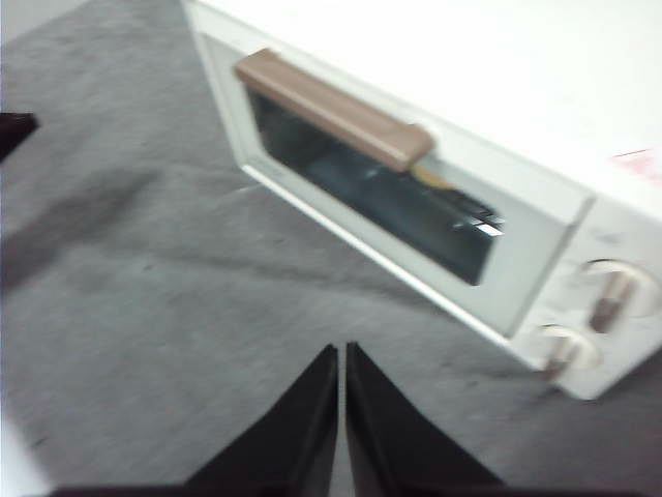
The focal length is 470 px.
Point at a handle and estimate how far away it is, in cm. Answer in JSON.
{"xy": [394, 142], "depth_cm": 24.3}
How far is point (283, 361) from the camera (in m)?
0.38
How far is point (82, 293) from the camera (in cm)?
43.3
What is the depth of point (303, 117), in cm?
27.7
